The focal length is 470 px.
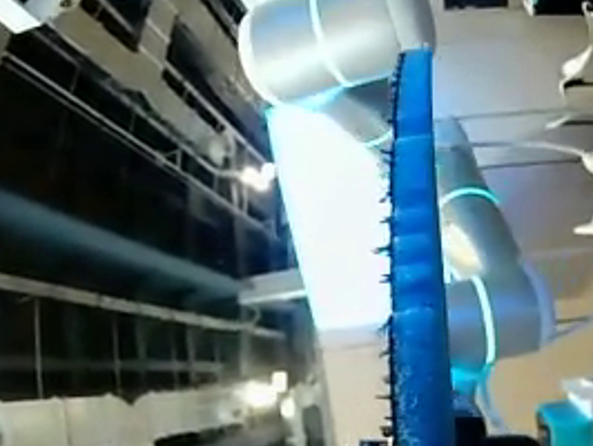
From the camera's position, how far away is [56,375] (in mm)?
3662

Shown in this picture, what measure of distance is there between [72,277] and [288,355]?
11.332ft

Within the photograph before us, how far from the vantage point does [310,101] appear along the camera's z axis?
0.493 meters

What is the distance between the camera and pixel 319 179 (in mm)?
1999

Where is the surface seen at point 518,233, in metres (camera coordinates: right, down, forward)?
(1.030, 0.018, 2.056)

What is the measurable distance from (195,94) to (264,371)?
3780 millimetres

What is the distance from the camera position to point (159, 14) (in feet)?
18.143

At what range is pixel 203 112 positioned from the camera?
20.284ft

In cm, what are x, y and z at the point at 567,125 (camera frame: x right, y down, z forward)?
(125.3, -54.6, 201.5)

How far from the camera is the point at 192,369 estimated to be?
16.929 feet

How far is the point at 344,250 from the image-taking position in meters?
2.060

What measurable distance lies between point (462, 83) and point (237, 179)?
4.618 meters

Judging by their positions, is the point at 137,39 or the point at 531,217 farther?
the point at 137,39

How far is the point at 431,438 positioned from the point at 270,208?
7.024 m

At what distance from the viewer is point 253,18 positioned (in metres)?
0.443

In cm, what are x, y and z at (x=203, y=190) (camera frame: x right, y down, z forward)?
(-119.2, -45.0, 599.9)

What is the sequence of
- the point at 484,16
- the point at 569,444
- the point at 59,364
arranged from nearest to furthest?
the point at 569,444, the point at 484,16, the point at 59,364

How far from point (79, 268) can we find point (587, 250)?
4.130 m

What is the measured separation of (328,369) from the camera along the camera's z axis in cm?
241.2

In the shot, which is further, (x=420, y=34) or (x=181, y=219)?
(x=181, y=219)

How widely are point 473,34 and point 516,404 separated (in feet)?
6.571

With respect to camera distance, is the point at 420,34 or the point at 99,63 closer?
the point at 420,34

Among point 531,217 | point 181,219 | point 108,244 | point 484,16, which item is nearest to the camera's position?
point 531,217
